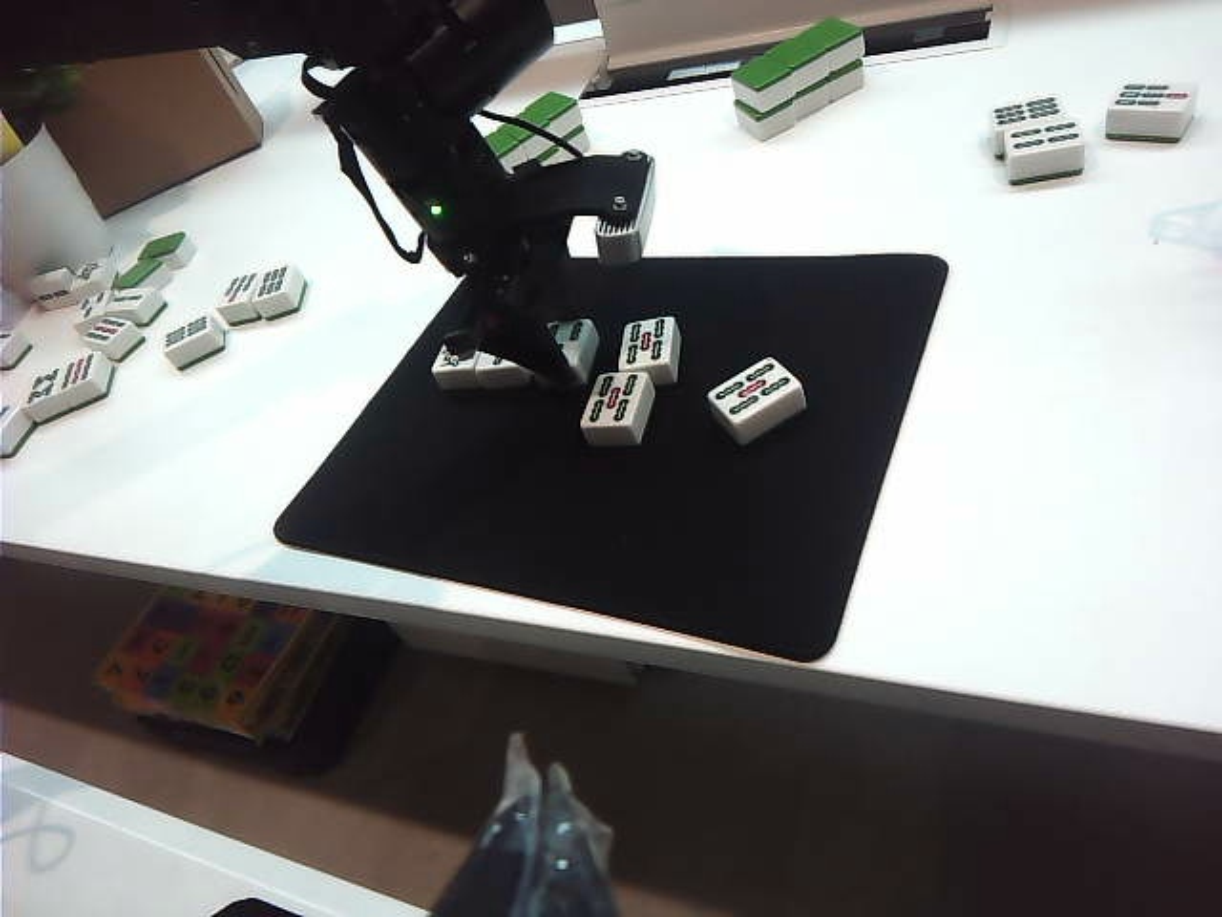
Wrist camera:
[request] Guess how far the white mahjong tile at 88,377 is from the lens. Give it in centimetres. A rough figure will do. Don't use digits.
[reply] seventy-four centimetres
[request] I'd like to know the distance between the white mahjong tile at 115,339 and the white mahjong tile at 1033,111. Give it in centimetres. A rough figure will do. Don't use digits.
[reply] seventy-six centimetres
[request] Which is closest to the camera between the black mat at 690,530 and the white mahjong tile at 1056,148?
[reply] the black mat
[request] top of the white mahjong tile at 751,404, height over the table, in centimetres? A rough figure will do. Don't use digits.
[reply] two centimetres
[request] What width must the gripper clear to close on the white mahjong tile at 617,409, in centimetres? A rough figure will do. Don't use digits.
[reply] four centimetres
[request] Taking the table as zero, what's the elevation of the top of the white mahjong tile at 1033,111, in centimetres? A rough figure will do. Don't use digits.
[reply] two centimetres
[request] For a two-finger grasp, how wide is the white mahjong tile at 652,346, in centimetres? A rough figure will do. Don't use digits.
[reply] four centimetres
